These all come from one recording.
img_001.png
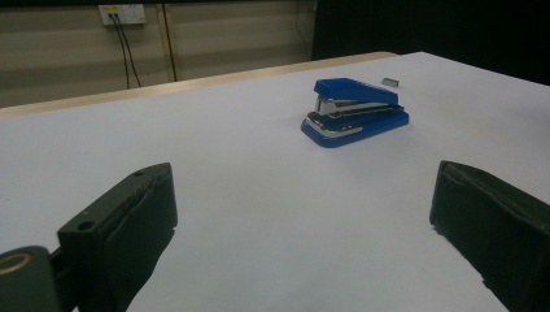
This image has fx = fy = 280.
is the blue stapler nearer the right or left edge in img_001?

right

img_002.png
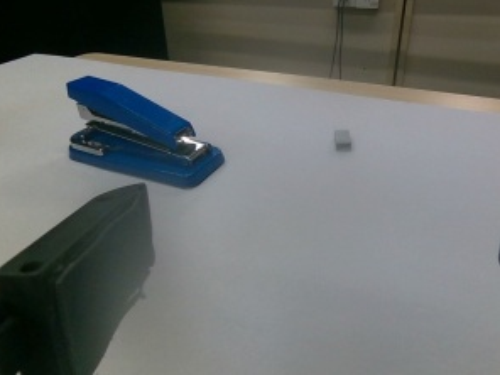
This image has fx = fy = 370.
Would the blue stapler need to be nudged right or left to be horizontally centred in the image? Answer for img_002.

right

